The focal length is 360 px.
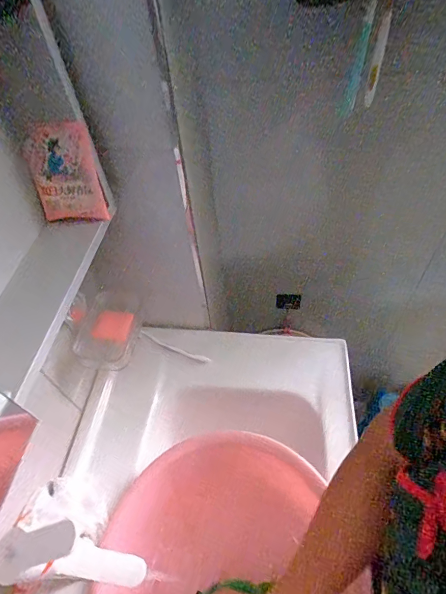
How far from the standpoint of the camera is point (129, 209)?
57.4 cm

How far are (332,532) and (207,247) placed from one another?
42.2cm

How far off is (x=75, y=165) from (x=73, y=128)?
40mm

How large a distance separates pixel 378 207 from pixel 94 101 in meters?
0.37

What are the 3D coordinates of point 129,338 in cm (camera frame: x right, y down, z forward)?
(-15.7, 7.0, 60.3)

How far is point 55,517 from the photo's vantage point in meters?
0.50

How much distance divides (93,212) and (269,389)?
45.3 cm

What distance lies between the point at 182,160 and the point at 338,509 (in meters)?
0.46

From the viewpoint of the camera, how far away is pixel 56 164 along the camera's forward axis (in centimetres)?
41.9

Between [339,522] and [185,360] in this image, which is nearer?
[339,522]

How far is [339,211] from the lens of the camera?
0.43 m

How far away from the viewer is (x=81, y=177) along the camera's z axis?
1.386 feet

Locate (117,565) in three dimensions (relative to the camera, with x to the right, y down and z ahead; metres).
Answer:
(-0.128, 0.329, 0.439)

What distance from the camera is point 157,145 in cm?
46.2

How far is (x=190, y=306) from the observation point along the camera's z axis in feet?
2.35

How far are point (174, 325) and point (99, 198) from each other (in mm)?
365

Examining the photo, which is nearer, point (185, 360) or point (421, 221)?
point (421, 221)

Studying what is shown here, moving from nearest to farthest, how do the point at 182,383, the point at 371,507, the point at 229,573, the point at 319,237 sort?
the point at 371,507 → the point at 319,237 → the point at 229,573 → the point at 182,383

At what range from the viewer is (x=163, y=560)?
0.57 metres

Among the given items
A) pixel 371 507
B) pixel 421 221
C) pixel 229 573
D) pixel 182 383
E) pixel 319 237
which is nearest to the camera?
pixel 371 507

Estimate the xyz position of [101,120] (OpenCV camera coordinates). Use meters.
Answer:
(-0.160, -0.233, 0.474)

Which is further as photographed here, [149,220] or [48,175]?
[149,220]

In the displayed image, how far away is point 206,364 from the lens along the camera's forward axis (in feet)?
2.35
